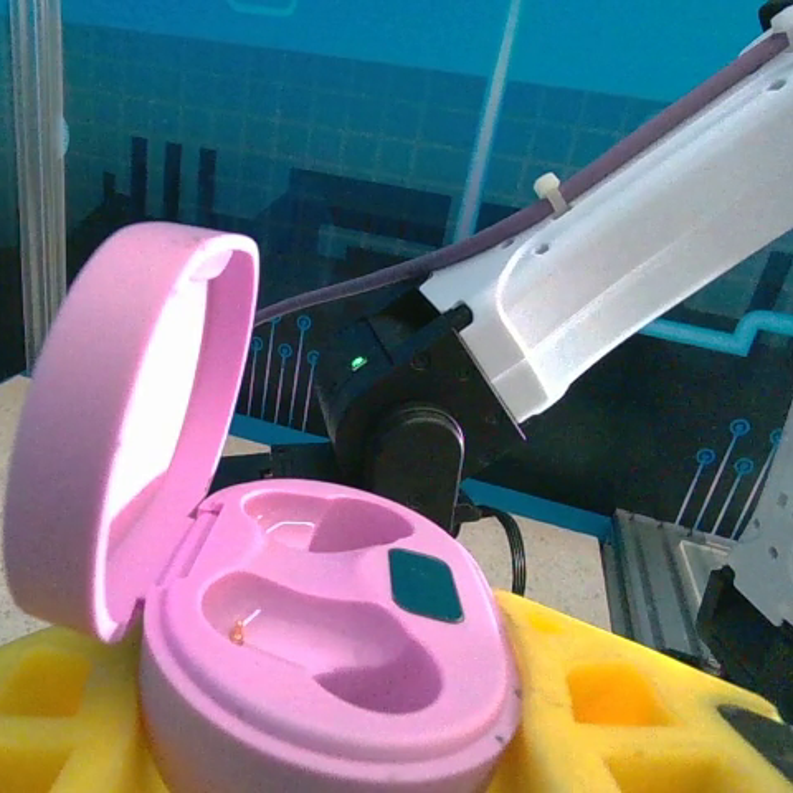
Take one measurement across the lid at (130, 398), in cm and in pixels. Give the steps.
Real size ≈ 3.9 cm
Edge pixels: (69, 626), (178, 225)
Size in pixels = √((178 − 69)² + (626 − 225)²) = 416 px
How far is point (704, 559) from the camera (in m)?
0.630
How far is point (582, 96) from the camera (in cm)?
57.5
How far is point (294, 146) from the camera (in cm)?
67.0
